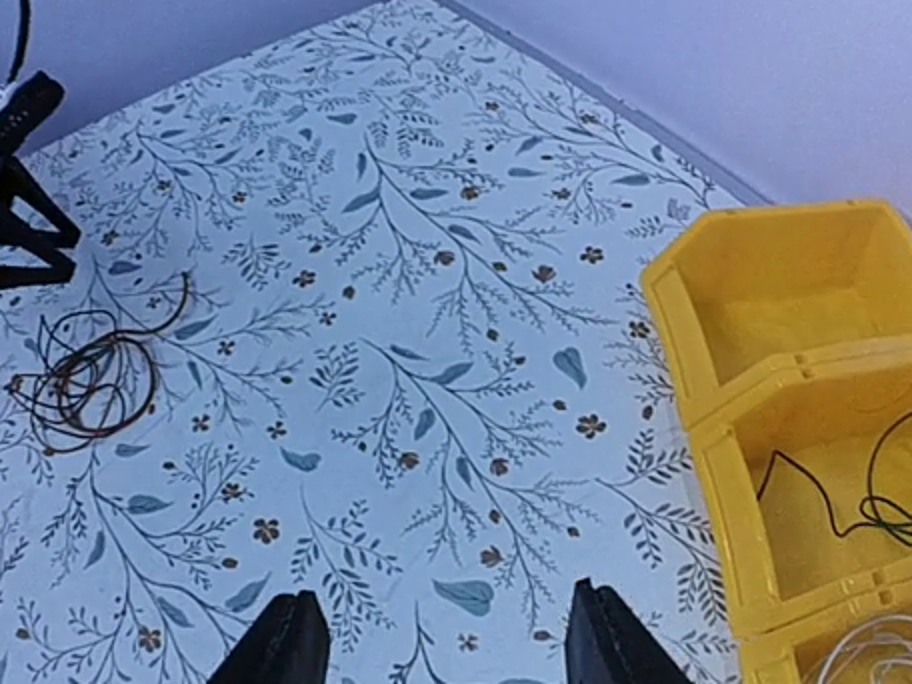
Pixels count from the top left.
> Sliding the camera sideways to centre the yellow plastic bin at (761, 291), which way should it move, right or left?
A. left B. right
B
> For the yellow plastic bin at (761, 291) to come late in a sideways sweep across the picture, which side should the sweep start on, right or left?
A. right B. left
B
